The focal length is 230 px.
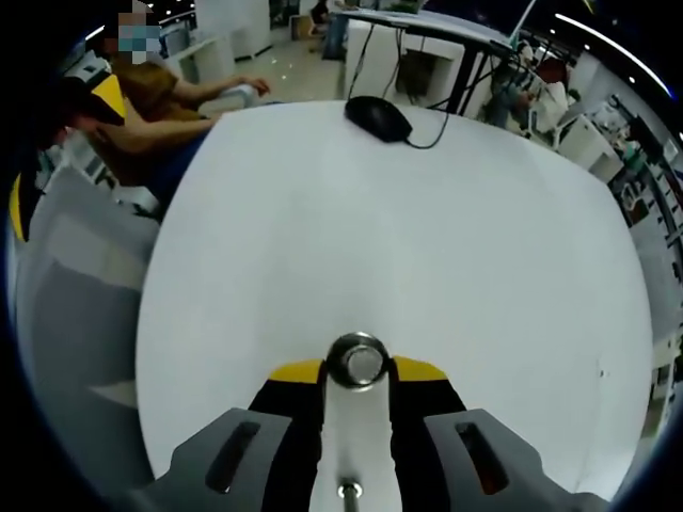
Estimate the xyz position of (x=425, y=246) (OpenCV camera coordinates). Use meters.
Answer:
(0.070, -0.012, 0.202)

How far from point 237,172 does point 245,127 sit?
0.360 ft

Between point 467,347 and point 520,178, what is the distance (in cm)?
28.2

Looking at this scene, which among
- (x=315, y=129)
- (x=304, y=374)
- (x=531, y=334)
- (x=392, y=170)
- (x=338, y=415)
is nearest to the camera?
(x=304, y=374)

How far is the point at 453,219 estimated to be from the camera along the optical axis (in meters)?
0.217

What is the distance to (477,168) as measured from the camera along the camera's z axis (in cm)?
26.0

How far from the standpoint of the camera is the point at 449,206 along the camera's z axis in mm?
225

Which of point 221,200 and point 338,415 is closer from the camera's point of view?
point 338,415

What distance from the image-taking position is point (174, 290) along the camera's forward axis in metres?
0.171

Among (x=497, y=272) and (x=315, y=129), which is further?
(x=315, y=129)

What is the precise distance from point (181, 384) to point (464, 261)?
0.286 m

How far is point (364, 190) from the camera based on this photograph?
8.92 inches

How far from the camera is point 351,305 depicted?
0.176 m

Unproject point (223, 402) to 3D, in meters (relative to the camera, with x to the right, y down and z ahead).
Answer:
(-0.102, 0.115, 0.135)

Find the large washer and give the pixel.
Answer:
(358, 362)

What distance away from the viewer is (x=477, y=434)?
44mm

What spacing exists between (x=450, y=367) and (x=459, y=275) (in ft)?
0.271

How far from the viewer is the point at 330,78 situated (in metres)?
2.045
